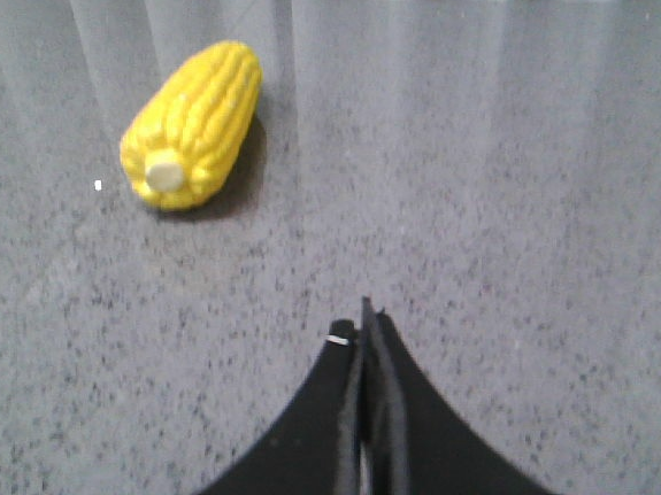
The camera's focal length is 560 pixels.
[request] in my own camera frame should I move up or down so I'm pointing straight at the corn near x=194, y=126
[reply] up
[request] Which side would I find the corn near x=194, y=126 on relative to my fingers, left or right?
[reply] left
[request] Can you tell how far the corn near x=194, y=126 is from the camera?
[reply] 0.249 metres
